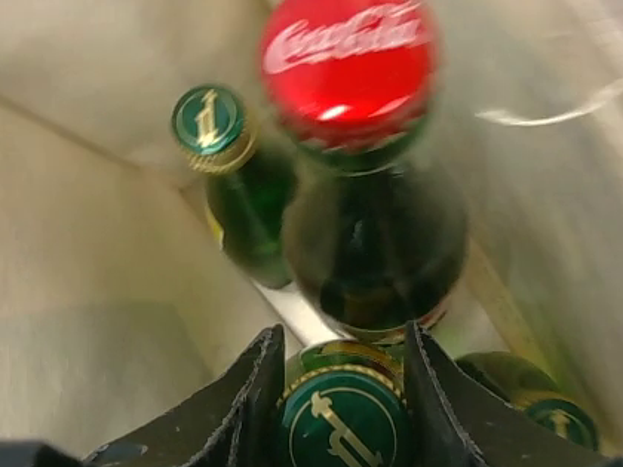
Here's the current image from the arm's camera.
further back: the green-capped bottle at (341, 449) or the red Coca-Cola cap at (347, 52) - The green-capped bottle
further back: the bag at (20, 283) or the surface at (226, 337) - The surface at (226, 337)
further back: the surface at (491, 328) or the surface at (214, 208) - The surface at (491, 328)
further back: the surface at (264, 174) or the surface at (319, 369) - The surface at (264, 174)
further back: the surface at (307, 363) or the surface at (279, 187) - The surface at (279, 187)
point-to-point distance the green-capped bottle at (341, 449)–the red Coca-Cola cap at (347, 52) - 0.072 m
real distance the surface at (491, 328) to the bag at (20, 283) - 0.237 m
